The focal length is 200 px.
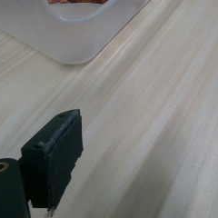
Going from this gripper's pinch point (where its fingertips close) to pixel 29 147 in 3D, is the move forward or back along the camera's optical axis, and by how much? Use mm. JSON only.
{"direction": "back", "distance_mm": 45}

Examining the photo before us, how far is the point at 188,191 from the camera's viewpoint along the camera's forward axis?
124mm

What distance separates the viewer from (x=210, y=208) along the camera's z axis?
0.393 ft

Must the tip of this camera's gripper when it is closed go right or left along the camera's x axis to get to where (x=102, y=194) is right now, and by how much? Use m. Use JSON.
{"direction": "left", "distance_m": 0.029}

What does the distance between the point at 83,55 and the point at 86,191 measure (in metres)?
0.099

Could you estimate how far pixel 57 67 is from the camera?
168mm

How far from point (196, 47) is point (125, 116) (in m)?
0.110

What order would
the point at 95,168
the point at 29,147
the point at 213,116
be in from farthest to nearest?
the point at 213,116 → the point at 95,168 → the point at 29,147

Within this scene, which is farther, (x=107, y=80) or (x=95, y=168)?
(x=107, y=80)

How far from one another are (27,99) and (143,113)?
87 mm

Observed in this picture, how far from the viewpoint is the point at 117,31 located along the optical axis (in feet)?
0.607

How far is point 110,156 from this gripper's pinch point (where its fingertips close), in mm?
42

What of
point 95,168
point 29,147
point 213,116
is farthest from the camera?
point 213,116

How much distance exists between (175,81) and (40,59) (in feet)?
0.380

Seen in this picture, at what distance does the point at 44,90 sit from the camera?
15.8 centimetres

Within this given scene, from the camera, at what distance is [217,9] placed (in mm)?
225

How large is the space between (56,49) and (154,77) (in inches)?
3.17

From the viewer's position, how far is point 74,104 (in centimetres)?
15.3

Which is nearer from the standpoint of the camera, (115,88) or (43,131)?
(43,131)

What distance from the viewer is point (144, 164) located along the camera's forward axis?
132 millimetres

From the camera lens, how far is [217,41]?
0.645ft

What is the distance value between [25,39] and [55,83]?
4.4 cm

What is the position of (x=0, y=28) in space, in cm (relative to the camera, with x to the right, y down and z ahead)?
(-9.1, -6.9, 18.2)

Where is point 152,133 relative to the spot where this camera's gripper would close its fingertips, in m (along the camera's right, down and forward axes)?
(0.007, 0.010, 0.033)

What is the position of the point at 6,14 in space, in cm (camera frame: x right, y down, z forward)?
(-7.2, -6.8, 15.2)

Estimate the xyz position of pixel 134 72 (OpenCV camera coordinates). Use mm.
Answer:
(23, -32, 170)

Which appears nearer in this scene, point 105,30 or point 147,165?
point 147,165
